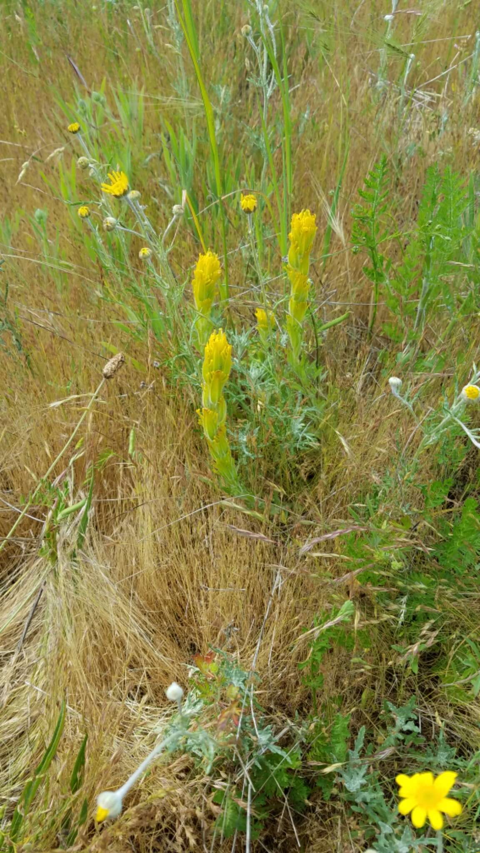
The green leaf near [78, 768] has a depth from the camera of 46.0 cm.
